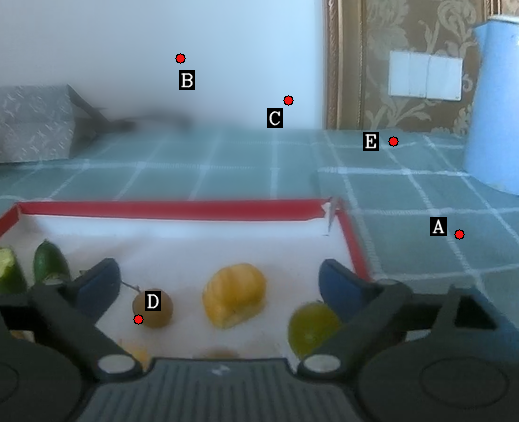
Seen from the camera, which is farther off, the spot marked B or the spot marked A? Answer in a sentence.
Of the spot marked B and the spot marked A, the one sitting further away is the spot marked B.

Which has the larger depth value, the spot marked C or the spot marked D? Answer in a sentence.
Of the spot marked C and the spot marked D, the one with the larger depth is the spot marked C.

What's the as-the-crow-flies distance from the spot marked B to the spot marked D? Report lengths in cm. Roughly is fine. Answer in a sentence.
The distance of the spot marked B from the spot marked D is about 63 cm.

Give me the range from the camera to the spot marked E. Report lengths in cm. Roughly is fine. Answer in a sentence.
The distance between the lens and the spot marked E is 56 cm.

